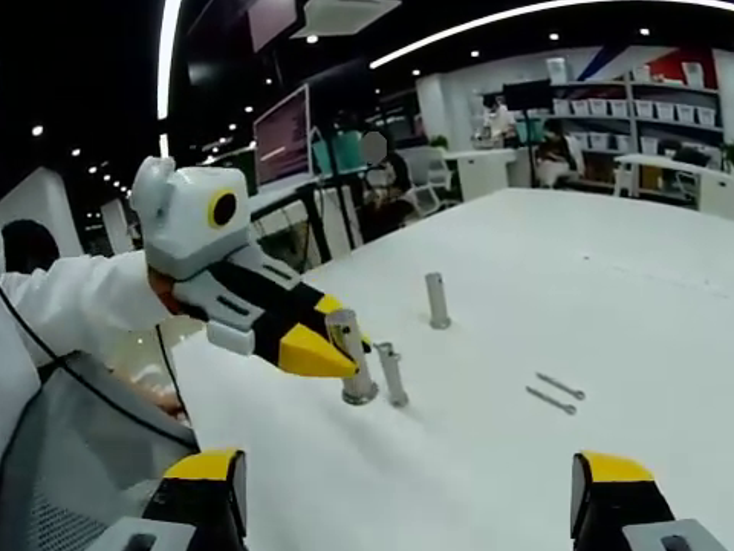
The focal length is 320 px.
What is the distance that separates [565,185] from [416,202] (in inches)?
107.48

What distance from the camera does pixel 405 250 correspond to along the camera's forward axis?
67.2cm

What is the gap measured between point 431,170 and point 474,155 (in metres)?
0.51

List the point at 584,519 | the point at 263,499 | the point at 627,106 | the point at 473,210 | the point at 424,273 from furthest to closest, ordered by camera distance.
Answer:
1. the point at 627,106
2. the point at 473,210
3. the point at 424,273
4. the point at 263,499
5. the point at 584,519

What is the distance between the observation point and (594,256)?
0.46 meters

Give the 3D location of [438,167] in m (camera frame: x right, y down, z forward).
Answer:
(0.781, -1.237, 3.499)

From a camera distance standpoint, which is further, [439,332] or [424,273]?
[424,273]

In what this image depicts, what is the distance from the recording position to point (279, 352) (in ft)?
0.61

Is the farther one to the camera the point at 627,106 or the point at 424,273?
the point at 627,106

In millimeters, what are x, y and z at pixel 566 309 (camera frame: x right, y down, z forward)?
(242, 37, 342)

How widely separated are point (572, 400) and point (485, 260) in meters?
0.34

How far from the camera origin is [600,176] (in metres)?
3.95

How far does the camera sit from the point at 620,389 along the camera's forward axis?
20.8 cm

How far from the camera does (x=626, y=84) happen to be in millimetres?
2987

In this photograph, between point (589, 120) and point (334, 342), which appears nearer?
point (334, 342)

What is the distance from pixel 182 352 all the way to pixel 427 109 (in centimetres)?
622.0

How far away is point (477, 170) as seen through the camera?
3.33 meters

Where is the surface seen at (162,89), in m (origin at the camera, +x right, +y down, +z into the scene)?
(-2.761, -2.572, 3.202)

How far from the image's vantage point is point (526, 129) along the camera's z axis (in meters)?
3.27

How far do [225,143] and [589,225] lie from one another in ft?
18.12

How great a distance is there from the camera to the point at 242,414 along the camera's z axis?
0.31 metres

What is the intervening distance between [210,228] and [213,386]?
268 millimetres

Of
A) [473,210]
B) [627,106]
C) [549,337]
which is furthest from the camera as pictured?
[627,106]
